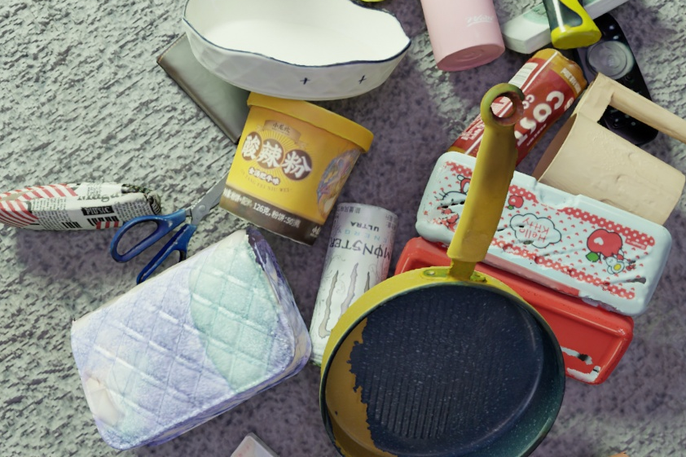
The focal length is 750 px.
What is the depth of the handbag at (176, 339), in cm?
65.3
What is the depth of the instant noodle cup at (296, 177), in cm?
67.4
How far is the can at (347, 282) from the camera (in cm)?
66.9
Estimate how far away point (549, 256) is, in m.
0.606
